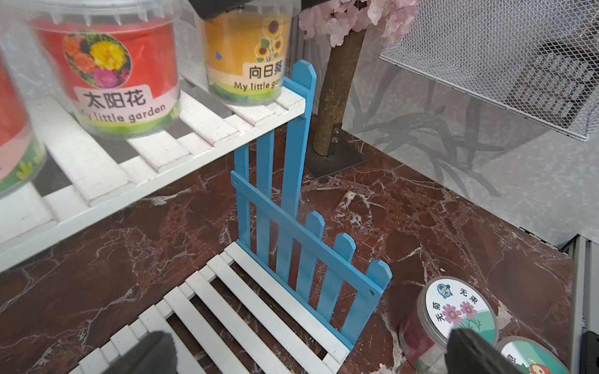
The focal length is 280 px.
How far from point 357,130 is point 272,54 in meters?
0.616

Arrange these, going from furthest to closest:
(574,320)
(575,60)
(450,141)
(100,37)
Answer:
(450,141)
(574,320)
(575,60)
(100,37)

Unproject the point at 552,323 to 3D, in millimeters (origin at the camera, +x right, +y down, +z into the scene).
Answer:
(373, 189, 406)

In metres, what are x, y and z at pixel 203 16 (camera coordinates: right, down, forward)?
(-0.048, -0.080, 0.144)

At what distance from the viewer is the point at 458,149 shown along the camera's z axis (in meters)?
0.619

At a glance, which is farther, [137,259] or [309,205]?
[309,205]

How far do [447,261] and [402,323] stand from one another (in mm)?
156

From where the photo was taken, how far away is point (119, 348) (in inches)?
12.60

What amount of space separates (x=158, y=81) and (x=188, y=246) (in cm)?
33.3

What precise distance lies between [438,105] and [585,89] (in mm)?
255

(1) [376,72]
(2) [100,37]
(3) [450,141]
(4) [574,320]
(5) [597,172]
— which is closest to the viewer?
(2) [100,37]

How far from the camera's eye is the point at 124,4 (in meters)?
0.117

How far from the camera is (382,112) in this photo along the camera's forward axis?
70.1cm

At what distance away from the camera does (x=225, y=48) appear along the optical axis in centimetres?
16.9

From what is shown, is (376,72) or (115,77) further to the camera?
(376,72)

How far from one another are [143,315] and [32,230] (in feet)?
0.901

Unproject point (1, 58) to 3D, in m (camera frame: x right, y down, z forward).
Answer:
(-0.109, -0.044, 0.108)

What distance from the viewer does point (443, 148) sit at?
0.640 metres

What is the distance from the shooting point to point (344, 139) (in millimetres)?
682

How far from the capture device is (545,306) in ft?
1.391

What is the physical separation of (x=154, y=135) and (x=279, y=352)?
28.8cm

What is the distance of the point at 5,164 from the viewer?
0.117 meters

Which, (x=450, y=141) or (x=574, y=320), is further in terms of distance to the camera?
(x=450, y=141)
